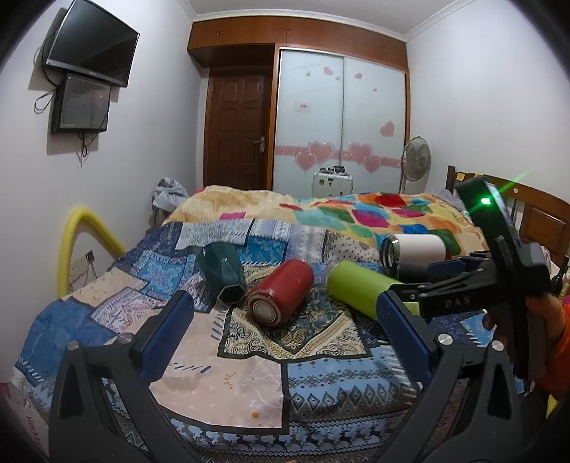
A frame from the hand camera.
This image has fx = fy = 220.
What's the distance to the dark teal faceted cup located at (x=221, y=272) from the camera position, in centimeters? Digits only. 30
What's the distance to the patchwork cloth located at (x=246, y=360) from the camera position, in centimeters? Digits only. 20
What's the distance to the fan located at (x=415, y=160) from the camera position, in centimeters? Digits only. 164
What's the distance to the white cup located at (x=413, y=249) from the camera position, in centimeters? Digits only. 37
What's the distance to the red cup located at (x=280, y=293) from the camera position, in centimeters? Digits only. 26
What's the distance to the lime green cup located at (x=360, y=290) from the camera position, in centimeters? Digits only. 28
